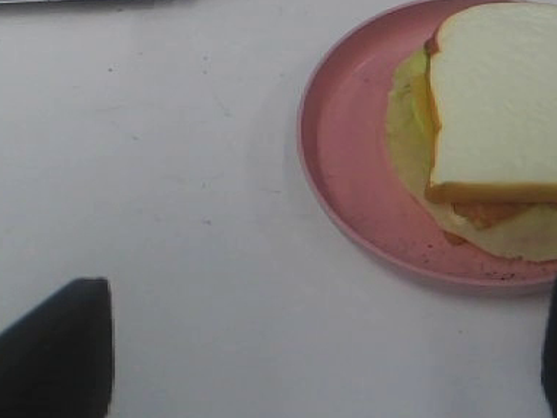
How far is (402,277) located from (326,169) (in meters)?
0.080

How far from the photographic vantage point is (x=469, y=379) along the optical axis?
14.15 inches

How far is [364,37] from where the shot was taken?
455 mm

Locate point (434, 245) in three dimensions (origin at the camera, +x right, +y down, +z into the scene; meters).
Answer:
(0.085, 0.020, 0.396)

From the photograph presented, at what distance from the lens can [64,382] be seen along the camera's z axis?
0.340ft

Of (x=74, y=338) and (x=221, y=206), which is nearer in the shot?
(x=74, y=338)

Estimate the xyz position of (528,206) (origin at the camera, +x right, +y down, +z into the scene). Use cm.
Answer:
(13.0, -0.1, 37.3)

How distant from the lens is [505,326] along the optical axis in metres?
0.370

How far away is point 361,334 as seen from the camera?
14.91 inches

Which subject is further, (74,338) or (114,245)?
(114,245)

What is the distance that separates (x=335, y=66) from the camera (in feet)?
1.477

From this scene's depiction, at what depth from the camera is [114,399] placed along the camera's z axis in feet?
1.247

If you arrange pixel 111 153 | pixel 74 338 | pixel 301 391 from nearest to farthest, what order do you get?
pixel 74 338, pixel 301 391, pixel 111 153

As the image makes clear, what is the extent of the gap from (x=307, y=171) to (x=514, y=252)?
117mm

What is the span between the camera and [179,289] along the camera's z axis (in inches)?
16.00

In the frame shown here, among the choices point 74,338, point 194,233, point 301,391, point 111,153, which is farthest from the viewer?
point 111,153

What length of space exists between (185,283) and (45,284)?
0.078 m

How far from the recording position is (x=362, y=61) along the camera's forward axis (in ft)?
1.516

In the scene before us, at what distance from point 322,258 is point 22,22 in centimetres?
29.8

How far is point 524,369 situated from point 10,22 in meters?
0.422

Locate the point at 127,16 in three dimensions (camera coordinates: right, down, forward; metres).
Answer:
(-0.110, -0.140, 0.528)

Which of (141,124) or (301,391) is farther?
(141,124)

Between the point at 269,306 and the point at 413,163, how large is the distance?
0.111 meters
